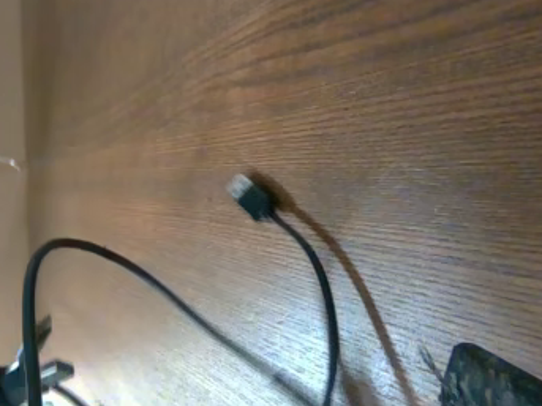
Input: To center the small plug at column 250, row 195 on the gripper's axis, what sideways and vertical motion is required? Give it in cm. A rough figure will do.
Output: It's 2 cm to the right and 4 cm down.
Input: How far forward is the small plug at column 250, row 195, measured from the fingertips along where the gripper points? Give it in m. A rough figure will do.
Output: Estimated 0.16 m.
